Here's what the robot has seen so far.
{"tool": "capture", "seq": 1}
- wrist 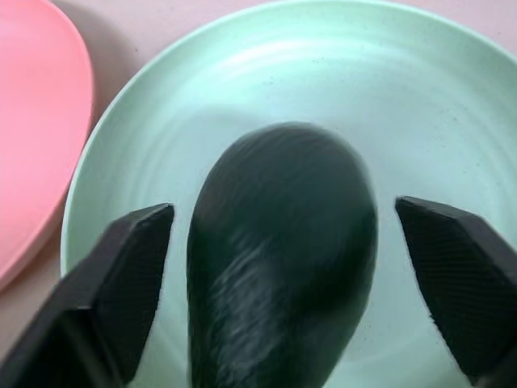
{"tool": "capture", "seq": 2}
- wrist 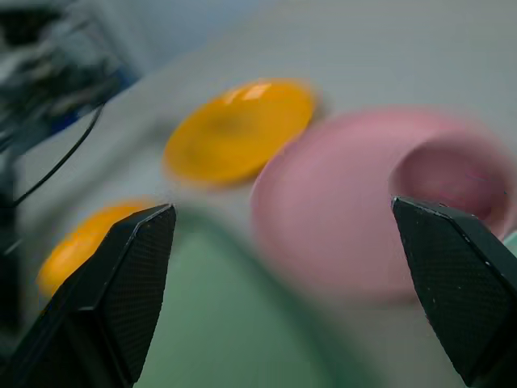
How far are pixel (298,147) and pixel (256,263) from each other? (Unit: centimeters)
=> 12.7 cm
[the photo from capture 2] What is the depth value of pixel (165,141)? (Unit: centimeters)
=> 47.0 cm
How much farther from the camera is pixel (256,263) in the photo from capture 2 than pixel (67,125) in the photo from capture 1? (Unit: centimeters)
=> 9.6 cm
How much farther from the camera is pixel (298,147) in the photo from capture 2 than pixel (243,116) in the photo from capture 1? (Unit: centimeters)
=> 16.3 cm
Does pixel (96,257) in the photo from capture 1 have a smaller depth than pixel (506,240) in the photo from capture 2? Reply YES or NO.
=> YES
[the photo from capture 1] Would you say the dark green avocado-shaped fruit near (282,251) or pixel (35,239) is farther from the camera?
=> pixel (35,239)
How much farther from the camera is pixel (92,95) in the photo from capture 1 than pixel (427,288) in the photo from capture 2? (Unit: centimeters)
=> 7.2 cm
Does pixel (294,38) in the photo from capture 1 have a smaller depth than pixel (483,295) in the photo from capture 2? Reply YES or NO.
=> NO
